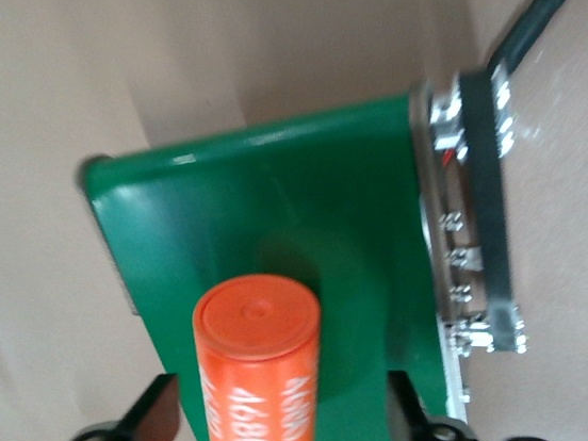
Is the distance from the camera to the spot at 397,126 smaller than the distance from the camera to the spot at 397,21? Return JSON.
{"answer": true}
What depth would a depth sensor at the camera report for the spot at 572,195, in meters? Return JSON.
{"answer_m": 0.174}
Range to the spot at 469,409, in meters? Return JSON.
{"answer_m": 0.243}
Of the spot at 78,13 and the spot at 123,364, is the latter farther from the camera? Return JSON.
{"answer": true}
